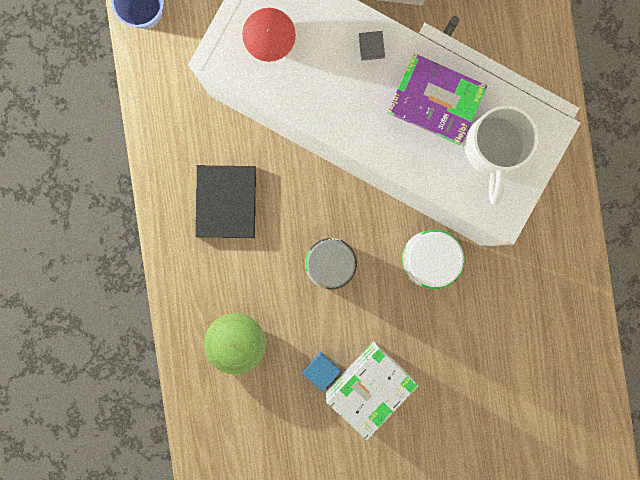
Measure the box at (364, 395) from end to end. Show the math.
Real size ≈ 9.2 cm
Edges: (343, 418), (395, 363)
Size in pixels = √((395 - 343)² + (418 - 363)²) = 76 px
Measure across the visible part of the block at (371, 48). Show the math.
Real size ≈ 3.1 cm
Edges: (370, 32), (373, 59)
Size in pixels = √((373 - 370)² + (59 - 32)²) = 27 px
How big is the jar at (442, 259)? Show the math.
Real size ≈ 7.9 cm
Edges: (402, 259), (464, 259)
Size in pixels = 464 - 402 = 62 px
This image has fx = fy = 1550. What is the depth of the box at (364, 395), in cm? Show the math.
Depth = focal length × real size / size in pixels = 1550 × 9.2 / 76 = 187.6 cm
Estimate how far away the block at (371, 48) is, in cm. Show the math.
Depth = focal length × real size / size in pixels = 1550 × 3.1 / 27 = 178.0 cm
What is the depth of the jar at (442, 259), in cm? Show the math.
Depth = focal length × real size / size in pixels = 1550 × 7.9 / 62 = 197.5 cm
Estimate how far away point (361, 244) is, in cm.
204.4
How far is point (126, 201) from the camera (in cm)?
273.1
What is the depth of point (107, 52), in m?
2.734
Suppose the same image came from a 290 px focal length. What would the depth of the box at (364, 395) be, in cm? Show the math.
Depth = focal length × real size / size in pixels = 290 × 9.2 / 76 = 35.1 cm
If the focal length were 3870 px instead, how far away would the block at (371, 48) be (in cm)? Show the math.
Depth = focal length × real size / size in pixels = 3870 × 3.1 / 27 = 444.3 cm
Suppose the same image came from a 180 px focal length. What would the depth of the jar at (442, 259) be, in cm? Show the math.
Depth = focal length × real size / size in pixels = 180 × 7.9 / 62 = 22.9 cm
